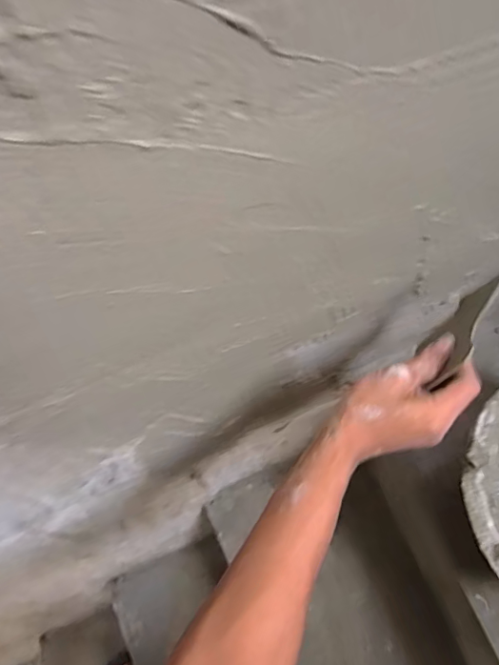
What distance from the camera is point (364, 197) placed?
17.57 inches

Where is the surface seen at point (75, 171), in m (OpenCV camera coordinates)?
(-0.096, -0.086, 0.352)

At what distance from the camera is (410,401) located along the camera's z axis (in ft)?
1.384

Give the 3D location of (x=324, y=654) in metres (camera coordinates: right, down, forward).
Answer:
(0.114, 0.504, 0.745)

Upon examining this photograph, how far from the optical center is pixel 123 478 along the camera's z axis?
666mm

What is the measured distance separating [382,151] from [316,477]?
248mm

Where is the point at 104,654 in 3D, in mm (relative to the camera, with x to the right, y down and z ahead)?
(-353, 781, 1219)

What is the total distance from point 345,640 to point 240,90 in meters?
0.749

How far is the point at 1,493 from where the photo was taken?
591 millimetres

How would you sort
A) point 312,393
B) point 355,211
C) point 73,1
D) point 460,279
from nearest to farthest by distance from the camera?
point 73,1 → point 355,211 → point 460,279 → point 312,393

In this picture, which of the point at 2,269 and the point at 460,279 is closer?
the point at 2,269

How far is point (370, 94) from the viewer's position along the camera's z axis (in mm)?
373

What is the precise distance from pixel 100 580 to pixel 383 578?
1.920 ft

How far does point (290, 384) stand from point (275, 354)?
0.223 feet

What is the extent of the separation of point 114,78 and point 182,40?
0.039 meters

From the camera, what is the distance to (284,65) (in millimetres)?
341

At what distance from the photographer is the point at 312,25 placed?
0.327m

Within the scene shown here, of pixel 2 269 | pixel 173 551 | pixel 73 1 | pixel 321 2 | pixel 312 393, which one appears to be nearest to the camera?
pixel 73 1

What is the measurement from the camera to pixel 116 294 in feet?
1.444

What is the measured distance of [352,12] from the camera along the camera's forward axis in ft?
1.078

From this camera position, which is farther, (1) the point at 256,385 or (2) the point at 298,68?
(1) the point at 256,385

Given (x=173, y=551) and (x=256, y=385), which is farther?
(x=173, y=551)

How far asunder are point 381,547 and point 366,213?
540mm
